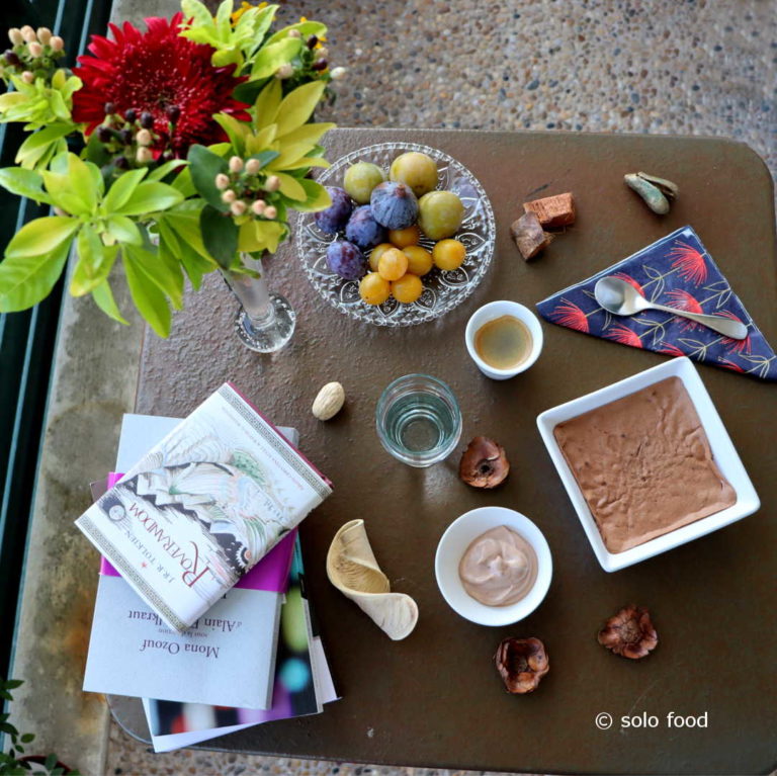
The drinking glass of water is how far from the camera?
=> around 90.0 centimetres
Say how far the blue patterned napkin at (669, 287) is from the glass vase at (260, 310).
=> around 33.0 centimetres
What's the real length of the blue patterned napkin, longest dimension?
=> around 19.5 centimetres
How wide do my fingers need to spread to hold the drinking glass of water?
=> around 6.8 centimetres
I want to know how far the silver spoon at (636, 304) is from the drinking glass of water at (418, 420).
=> around 20.0 centimetres
